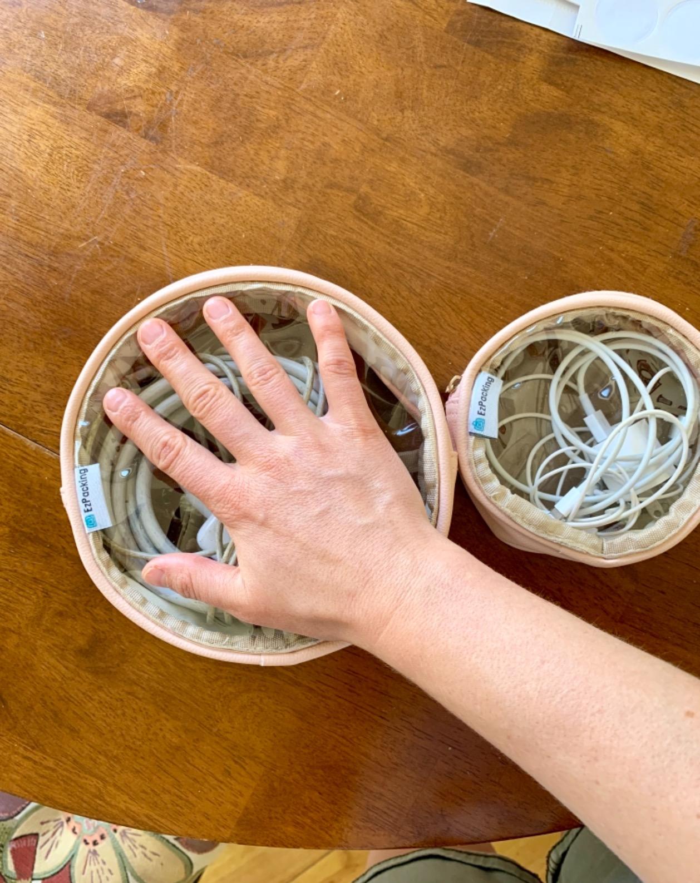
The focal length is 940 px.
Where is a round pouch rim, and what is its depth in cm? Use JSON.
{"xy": [163, 300], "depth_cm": 43.9}
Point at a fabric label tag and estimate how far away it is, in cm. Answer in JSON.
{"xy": [92, 498], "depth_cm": 44.5}
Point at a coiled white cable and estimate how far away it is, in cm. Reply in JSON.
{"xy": [139, 474], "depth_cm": 46.8}
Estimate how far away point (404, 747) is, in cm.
47.8
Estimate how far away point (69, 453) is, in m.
0.44
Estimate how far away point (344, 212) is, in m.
0.48
